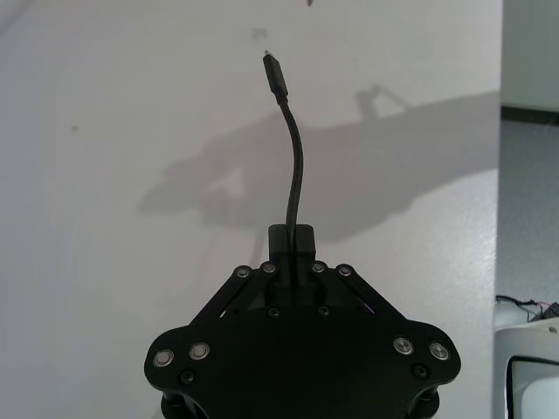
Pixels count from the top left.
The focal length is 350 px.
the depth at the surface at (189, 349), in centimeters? 10.4 cm.
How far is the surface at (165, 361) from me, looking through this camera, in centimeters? 10.1 cm.
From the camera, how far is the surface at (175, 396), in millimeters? 97 mm.
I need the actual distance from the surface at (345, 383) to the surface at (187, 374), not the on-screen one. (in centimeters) 4.5 cm.
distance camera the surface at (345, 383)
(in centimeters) 9.4 cm.
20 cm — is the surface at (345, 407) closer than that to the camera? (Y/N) Y.
